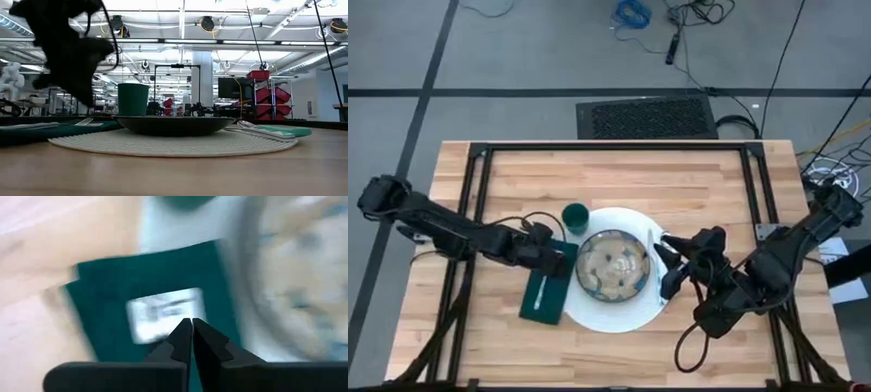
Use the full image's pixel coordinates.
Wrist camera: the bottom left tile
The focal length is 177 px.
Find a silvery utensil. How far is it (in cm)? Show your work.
Location: (162, 313)
Edges: (129, 323), (203, 308)
Span in pixels = √((203 - 129)² + (323 - 308)²) = 76 px
Real span ≈ 6.0 cm
Depth = focal length · real span / span in pixels = 177 · 6.0 / 76 = 14.0 cm
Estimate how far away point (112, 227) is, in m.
0.14
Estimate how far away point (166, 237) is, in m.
0.14
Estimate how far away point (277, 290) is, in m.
0.16
